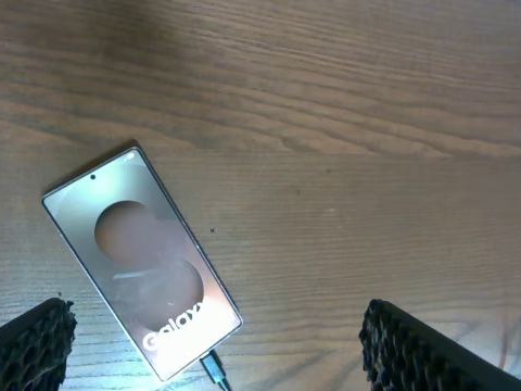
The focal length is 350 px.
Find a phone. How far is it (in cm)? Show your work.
Pixel: (113, 212)
Edge pixels: (88, 171), (202, 356)
Size in pixels = sqrt((202 - 88)**2 + (356 - 171)**2) = 217 px
Actual size ~ 16.4 cm
Distance from the camera = focal length * actual size / size in pixels = 350 * 16.4 / 217 = 26.5 cm
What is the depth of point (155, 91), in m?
0.280
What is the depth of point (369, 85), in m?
0.349
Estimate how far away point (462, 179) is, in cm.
38.5
